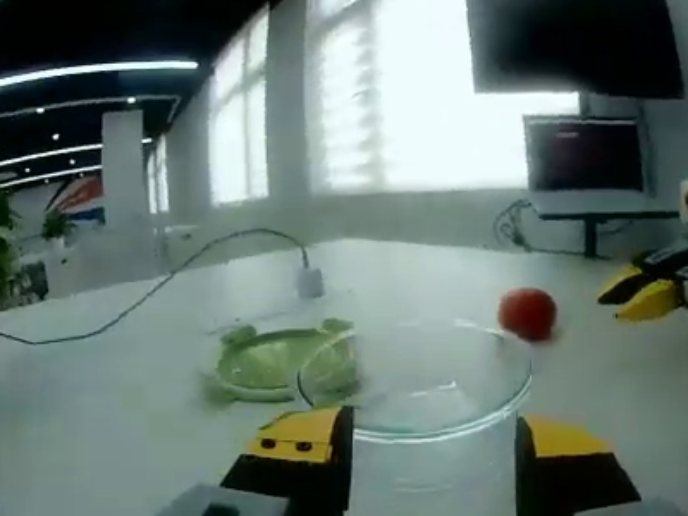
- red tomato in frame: true
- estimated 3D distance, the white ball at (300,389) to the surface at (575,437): not found
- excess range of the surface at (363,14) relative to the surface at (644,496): 176cm
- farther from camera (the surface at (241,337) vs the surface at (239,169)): the surface at (239,169)
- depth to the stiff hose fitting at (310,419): stiff hose fitting not found
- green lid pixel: (276,360)
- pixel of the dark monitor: (573,36)
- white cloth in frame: false
